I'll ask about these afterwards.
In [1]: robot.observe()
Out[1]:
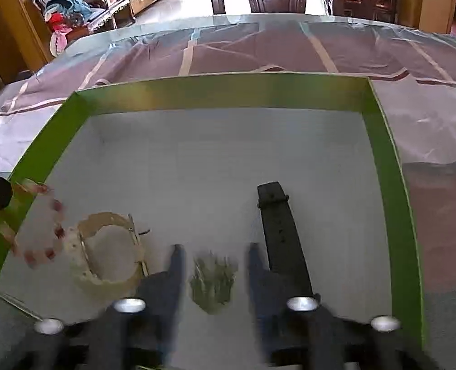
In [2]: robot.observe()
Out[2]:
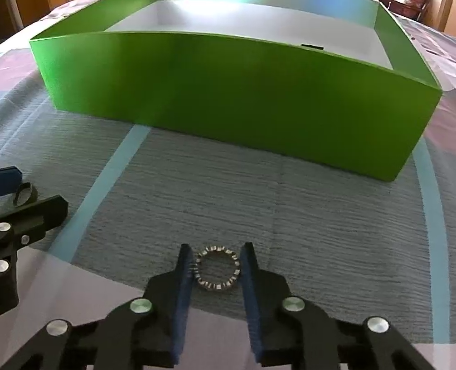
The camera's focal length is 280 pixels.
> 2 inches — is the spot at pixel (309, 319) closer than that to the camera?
nope
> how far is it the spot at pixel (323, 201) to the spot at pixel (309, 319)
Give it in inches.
About 3.6 inches, straight-line.
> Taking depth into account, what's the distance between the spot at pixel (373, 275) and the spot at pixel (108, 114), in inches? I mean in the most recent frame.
Roughly 8.0 inches in a straight line.
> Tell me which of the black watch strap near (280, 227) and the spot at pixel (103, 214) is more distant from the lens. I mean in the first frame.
It would be the spot at pixel (103, 214).
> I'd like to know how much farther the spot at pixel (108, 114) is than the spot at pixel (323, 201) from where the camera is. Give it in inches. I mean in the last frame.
It's 1.6 inches deeper.
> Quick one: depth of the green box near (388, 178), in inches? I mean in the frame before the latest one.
About 5.8 inches.
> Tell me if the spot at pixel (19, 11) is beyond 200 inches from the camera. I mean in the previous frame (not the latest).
nope
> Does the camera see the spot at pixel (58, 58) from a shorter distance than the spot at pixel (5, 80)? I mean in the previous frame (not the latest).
yep
